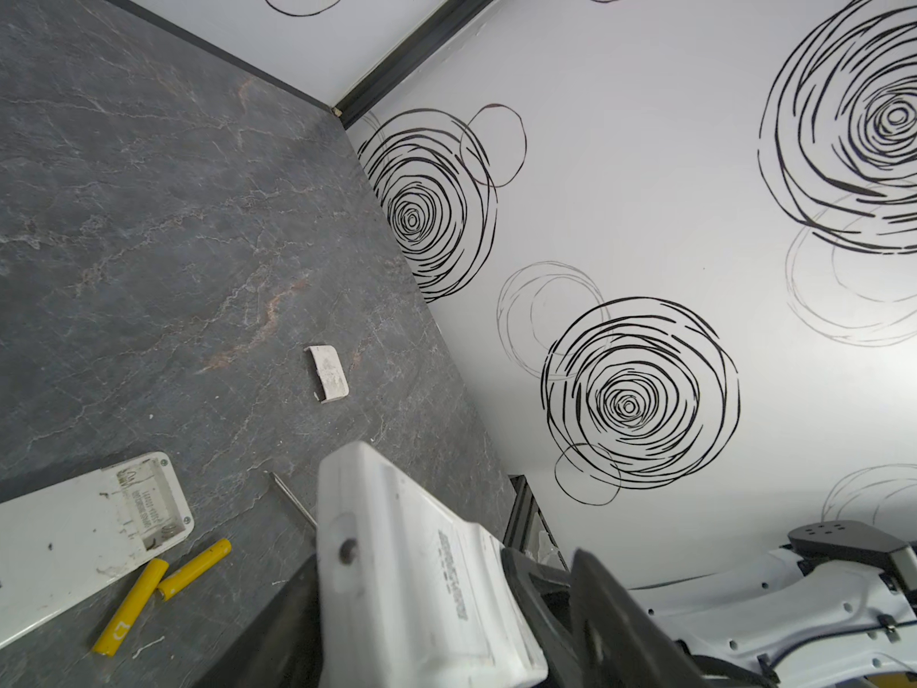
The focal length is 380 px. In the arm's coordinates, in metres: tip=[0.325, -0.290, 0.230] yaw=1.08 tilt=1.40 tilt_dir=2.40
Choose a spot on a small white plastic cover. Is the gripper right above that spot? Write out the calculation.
Small white plastic cover: at (424, 622)
Where the gripper would land: (53, 676)
Offset right in the image ≈ -0.005 m (measured parallel to the ground, though from here the point appears right of the landing spot)
Offset up in the image ≈ -0.010 m (measured parallel to the ground, though from here the point appears above the landing spot)
Image right, in the arm's axes = (cos(yaw), sin(yaw)) = (cos(1.08), sin(1.08)) = (0.471, 0.882)
Image up, in the arm's axes = (-sin(yaw), cos(yaw)) = (-0.882, 0.471)
Move = offset right · image right + offset up · image up = -0.005 · (0.471, 0.882) + (-0.010) · (-0.882, 0.471) = (0.006, -0.009) m
New position = tip + move = (0.325, -0.290) + (0.006, -0.009) = (0.331, -0.299) m
Length of the move = √(0.006² + (-0.009)²) = 0.011 m
Lined up (within 0.02 m)? 0.011 < 0.02, so yes
